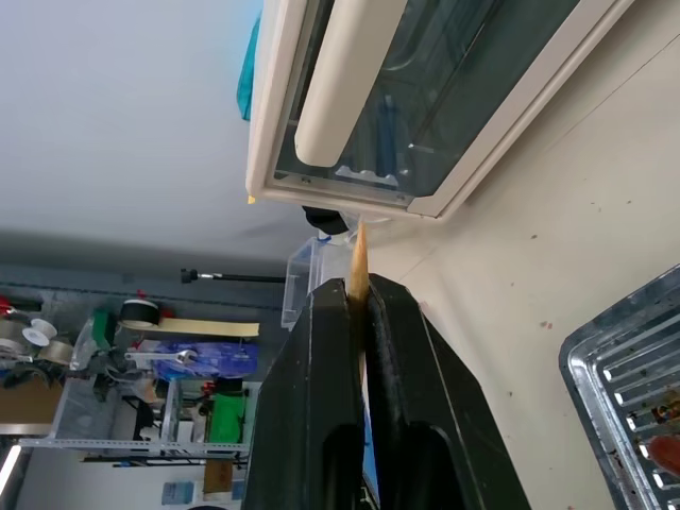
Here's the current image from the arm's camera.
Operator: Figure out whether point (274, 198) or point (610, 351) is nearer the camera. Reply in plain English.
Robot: Of the two, point (610, 351) and point (274, 198), the one nearest the camera is point (610, 351).
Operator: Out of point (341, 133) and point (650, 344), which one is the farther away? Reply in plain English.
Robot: Seen from the camera, of point (341, 133) and point (650, 344) the further one is point (341, 133).
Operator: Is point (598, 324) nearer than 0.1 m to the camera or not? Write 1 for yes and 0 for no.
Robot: 0
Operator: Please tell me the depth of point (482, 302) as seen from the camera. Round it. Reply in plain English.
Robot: Relative to the camera, point (482, 302) sits at a depth of 0.36 m.
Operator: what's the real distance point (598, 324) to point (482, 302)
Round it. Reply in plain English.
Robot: The straight-line distance between point (598, 324) and point (482, 302) is 0.13 m.
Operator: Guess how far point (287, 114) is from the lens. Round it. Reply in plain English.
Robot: Looking through the camera, point (287, 114) is about 0.29 m away.
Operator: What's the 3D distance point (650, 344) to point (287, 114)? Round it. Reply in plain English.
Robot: The 3D distance between point (650, 344) and point (287, 114) comes to 0.25 m.
